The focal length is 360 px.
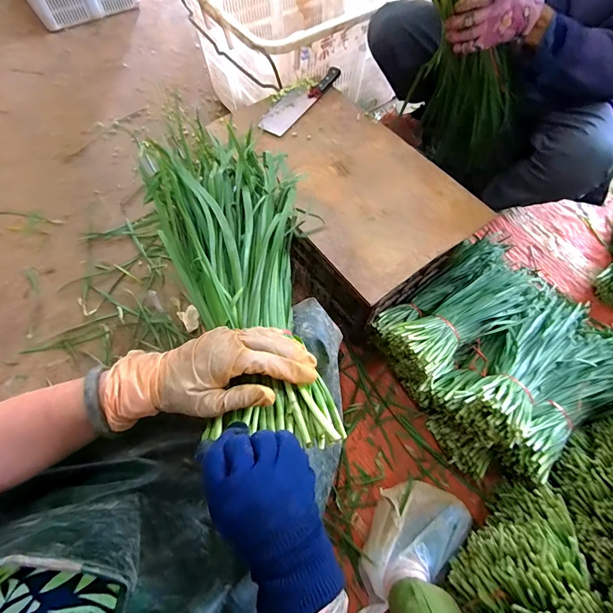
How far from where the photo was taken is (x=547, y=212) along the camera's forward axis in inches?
43.95

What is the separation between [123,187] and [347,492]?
3.456 feet

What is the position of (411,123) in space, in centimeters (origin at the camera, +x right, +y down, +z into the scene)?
(34.5, -59.9, 116.8)

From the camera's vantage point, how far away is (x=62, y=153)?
3.812 feet

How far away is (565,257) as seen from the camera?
1.039 m

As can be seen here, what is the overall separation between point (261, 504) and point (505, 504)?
656 mm

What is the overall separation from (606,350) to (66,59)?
196.4 centimetres

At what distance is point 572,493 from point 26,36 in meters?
2.280

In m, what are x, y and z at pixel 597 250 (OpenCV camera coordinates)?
(0.849, -0.162, 1.043)

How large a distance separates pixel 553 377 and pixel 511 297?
203 millimetres

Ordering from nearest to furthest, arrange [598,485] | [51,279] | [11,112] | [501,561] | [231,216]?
1. [231,216]
2. [501,561]
3. [598,485]
4. [51,279]
5. [11,112]

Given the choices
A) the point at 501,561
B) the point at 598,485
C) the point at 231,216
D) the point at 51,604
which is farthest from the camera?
the point at 598,485

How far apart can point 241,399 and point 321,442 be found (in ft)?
0.318

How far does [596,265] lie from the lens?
1.019 metres

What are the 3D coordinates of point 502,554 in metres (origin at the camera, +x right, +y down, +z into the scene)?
(0.317, 0.402, 0.578)

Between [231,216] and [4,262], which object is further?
[4,262]

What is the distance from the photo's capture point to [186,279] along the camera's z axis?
421mm

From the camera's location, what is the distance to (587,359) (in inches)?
29.03

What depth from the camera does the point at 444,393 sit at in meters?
0.747

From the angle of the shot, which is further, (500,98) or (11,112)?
(11,112)

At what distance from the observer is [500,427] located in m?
0.625

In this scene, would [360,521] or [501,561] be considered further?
[360,521]

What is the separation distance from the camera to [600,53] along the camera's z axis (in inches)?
27.12
